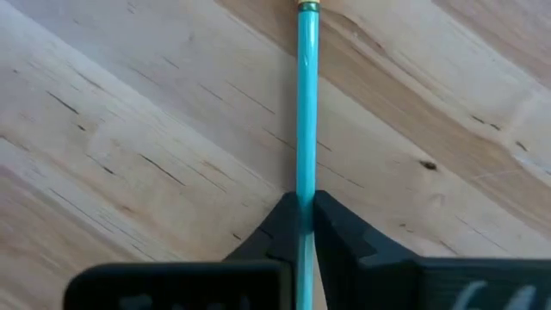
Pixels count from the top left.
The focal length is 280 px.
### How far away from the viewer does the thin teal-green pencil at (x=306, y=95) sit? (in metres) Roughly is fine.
0.09 metres

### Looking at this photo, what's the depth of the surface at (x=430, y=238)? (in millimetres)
106 millimetres

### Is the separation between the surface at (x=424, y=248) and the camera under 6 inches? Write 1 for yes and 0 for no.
1

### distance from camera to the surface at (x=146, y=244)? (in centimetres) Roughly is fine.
11 centimetres

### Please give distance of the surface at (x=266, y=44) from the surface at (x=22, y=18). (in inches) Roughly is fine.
3 inches

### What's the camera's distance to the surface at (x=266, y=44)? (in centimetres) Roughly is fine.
9 centimetres

